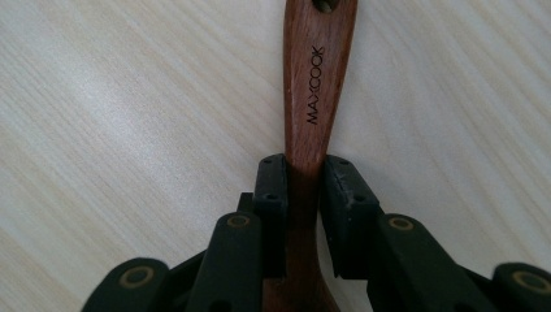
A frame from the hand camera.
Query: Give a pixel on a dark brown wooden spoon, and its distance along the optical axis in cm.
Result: (315,83), 8.2 centimeters
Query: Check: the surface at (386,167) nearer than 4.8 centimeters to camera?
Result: no
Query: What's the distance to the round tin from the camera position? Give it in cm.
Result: can't see any round tin
